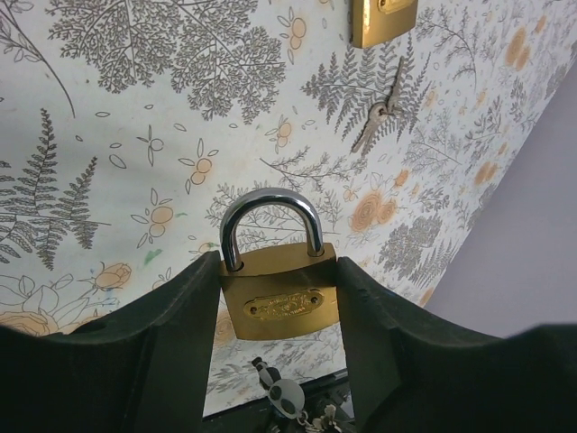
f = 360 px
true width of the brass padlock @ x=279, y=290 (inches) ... 1.8
